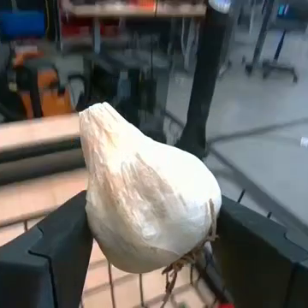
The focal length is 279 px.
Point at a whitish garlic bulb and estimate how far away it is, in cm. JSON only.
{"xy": [142, 201], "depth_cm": 8.5}
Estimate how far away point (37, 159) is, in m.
0.425
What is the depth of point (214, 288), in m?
0.272
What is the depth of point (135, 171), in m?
0.088
